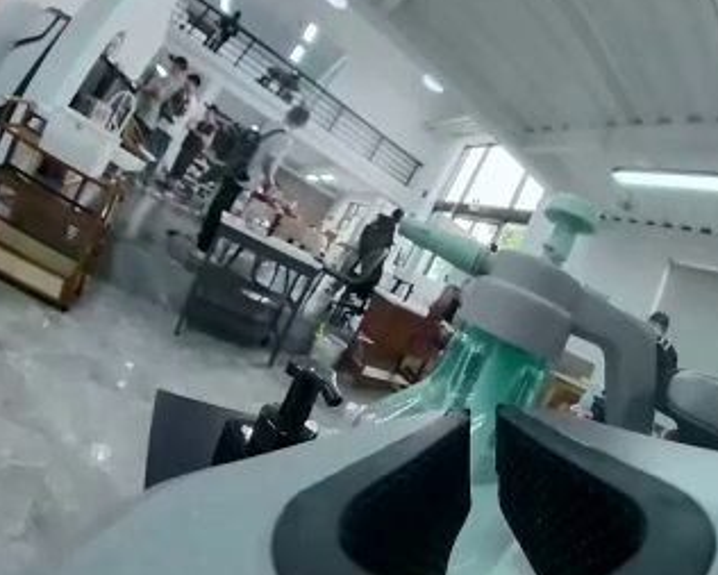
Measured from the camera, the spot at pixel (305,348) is 2.8 m away.
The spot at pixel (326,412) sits 2.2 m from the camera.
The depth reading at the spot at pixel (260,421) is 0.3 m.
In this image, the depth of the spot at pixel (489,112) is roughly 2.8 m.
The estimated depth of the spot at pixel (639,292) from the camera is 3.1 m.
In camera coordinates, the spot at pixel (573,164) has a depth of 3.0 m.
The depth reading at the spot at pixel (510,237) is 4.0 m.
